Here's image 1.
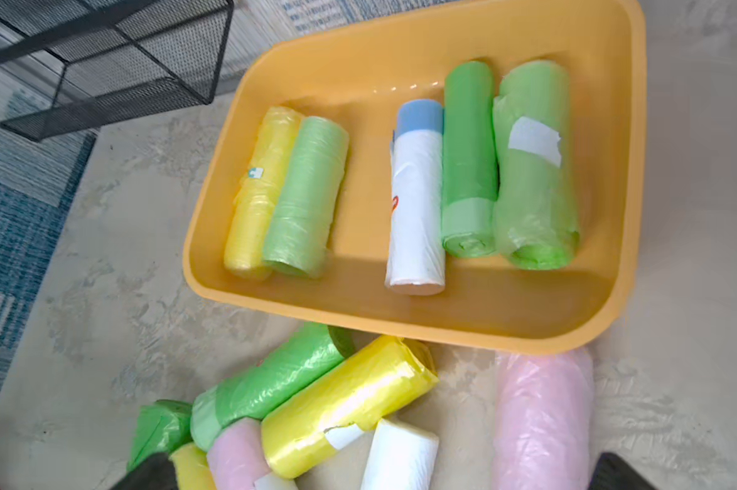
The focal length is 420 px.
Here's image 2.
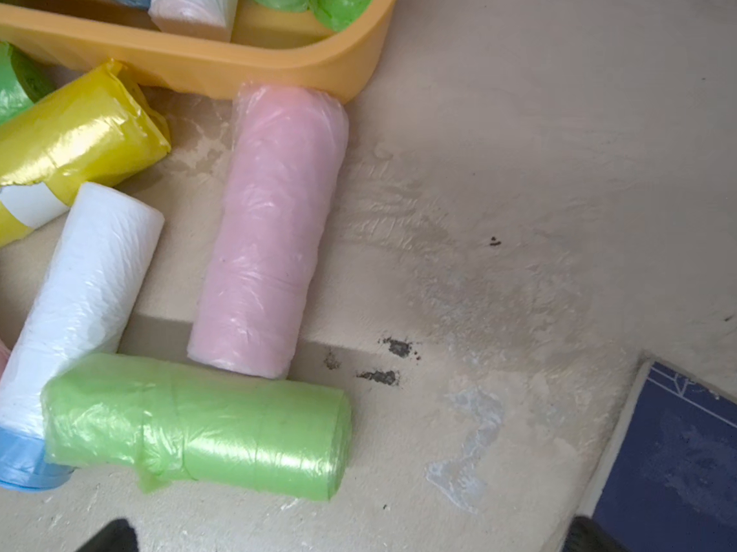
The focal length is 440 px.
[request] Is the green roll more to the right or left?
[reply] Left.
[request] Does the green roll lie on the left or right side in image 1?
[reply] Right.
